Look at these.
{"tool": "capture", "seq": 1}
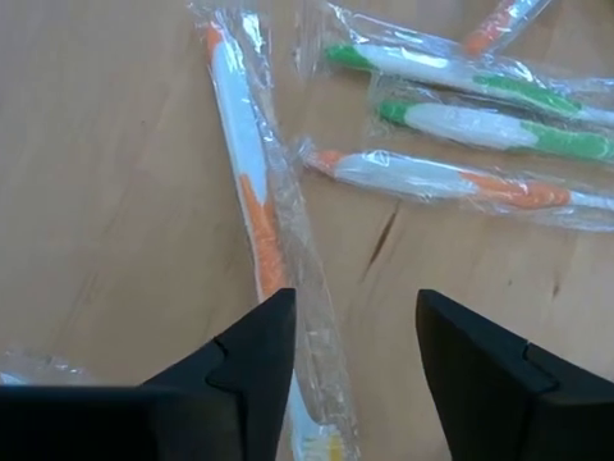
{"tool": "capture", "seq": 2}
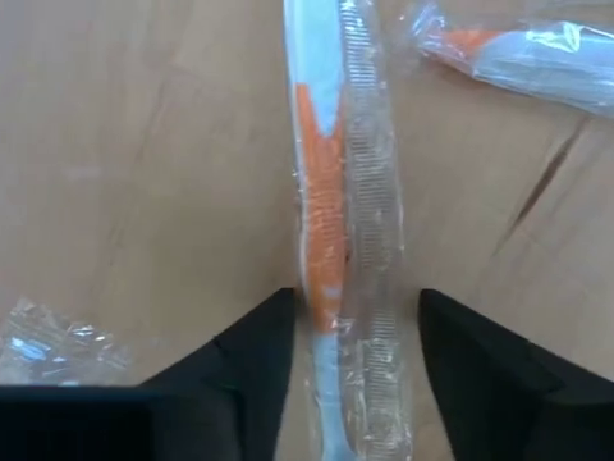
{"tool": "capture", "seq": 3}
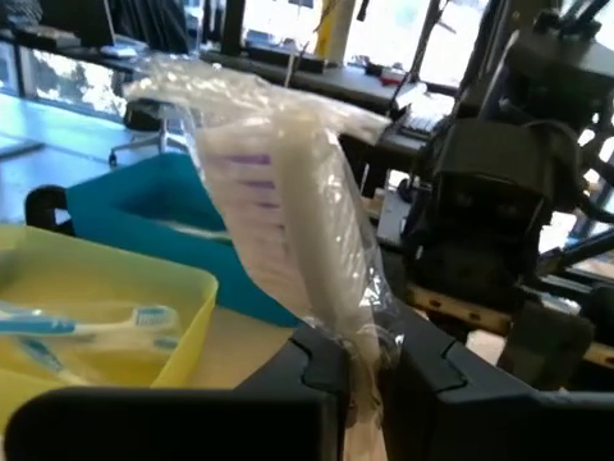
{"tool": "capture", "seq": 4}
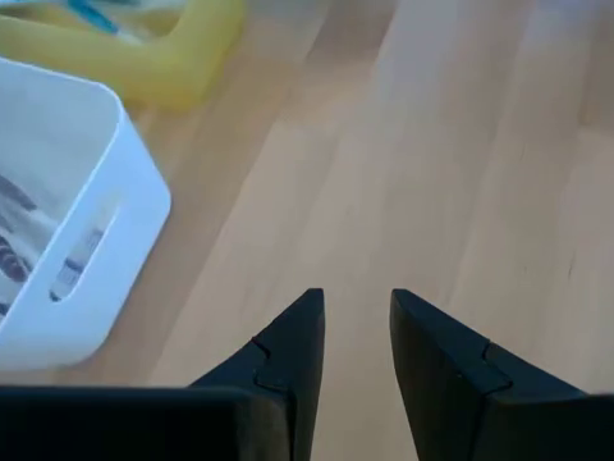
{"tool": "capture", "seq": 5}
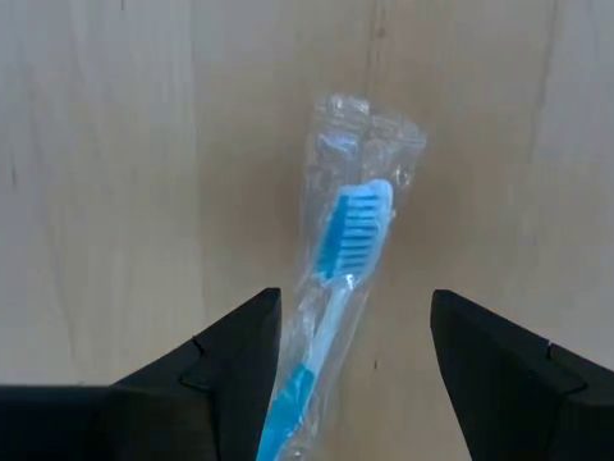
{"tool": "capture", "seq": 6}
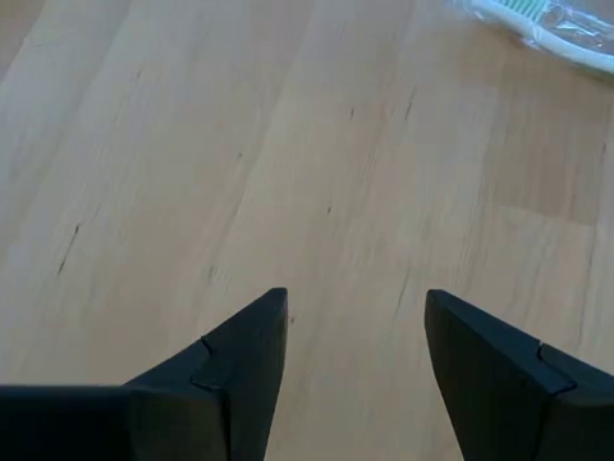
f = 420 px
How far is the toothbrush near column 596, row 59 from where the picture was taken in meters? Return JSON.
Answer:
{"estimate_m": 0.177}
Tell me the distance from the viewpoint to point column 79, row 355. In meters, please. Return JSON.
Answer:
{"estimate_m": 0.166}
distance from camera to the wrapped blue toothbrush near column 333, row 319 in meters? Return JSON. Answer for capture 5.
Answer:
{"estimate_m": 0.131}
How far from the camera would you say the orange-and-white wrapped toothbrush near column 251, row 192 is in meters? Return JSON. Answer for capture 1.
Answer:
{"estimate_m": 0.153}
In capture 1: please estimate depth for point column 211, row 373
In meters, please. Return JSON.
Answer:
{"estimate_m": 0.062}
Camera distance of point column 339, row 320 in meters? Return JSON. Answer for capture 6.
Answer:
{"estimate_m": 0.159}
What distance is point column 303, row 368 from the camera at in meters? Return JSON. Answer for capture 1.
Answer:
{"estimate_m": 0.160}
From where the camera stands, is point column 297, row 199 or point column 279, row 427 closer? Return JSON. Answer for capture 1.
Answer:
{"estimate": "point column 279, row 427"}
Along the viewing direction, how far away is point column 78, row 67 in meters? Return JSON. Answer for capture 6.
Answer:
{"estimate_m": 0.208}
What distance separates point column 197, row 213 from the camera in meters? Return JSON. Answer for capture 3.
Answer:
{"estimate_m": 0.543}
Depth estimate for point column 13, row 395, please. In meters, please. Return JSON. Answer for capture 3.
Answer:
{"estimate_m": 0.214}
